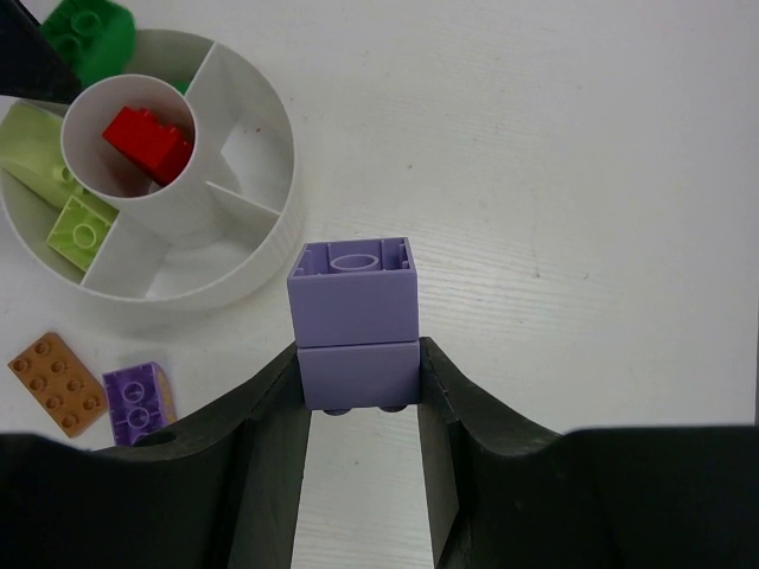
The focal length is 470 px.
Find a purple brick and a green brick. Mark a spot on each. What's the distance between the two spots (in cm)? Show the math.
Purple brick: at (351, 289), depth ~ 11.6 cm
Green brick: at (85, 219), depth ~ 24.5 cm
Difference across the image ~ 15.3 cm
Depth difference = 24.5 - 11.6 = 12.9 cm
Distance = sqrt(difference across the image**2 + depth difference**2) = sqrt(15.3**2 + 12.9**2) = 20.0 cm
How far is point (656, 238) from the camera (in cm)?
35.9
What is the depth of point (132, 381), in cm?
29.1
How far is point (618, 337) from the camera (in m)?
0.34
